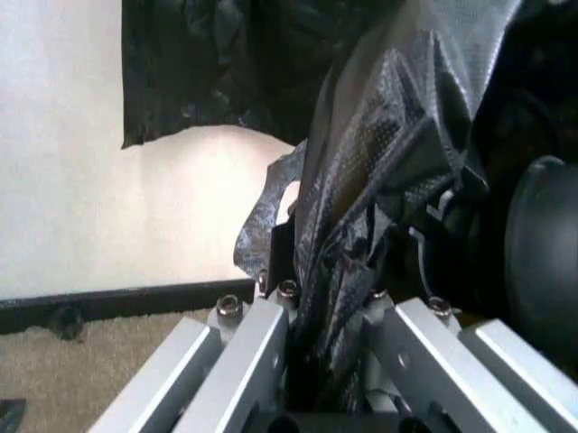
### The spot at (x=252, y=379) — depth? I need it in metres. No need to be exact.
Around 0.07 m

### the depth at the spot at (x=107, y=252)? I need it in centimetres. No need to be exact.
Around 47 cm

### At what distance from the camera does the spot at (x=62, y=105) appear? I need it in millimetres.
Around 358 mm

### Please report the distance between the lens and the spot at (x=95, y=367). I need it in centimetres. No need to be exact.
Around 47 cm

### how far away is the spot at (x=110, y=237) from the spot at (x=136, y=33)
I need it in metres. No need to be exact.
Around 0.28 m

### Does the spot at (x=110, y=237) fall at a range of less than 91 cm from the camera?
Yes

